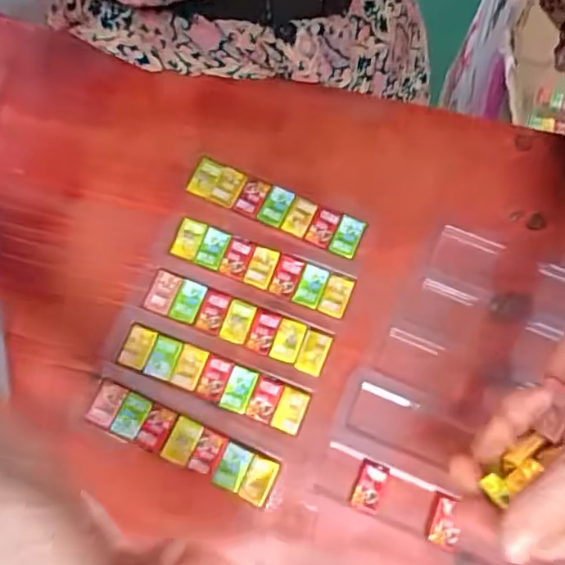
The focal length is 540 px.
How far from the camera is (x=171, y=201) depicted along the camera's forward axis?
370mm

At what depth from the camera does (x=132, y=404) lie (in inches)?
13.00

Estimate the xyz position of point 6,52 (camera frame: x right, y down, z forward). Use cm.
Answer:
(-20.2, -16.8, 39.8)

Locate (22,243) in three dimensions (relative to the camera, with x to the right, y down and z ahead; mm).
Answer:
(-172, -26, 360)

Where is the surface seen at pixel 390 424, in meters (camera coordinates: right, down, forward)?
(0.065, 0.086, 0.329)

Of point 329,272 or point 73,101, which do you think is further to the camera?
point 73,101

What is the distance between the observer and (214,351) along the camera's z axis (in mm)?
337

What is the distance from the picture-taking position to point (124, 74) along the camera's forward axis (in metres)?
0.397

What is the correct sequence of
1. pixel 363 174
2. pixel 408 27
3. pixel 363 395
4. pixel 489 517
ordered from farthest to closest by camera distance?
1. pixel 408 27
2. pixel 363 174
3. pixel 363 395
4. pixel 489 517

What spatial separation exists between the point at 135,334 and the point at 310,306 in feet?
0.364

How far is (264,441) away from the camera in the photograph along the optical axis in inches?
12.75

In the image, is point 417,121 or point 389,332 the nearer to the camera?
point 389,332

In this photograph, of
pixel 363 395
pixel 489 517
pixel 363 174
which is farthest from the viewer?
pixel 363 174

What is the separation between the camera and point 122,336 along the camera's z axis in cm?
34.0

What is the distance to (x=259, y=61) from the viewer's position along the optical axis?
0.364m

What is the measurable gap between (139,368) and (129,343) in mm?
17

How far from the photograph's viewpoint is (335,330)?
0.338 meters

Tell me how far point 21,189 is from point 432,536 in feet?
1.129

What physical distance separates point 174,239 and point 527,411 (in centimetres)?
22.8

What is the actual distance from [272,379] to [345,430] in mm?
54

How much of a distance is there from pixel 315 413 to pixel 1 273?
0.219 metres

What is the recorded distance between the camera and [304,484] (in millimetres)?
318

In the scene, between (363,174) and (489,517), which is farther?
(363,174)
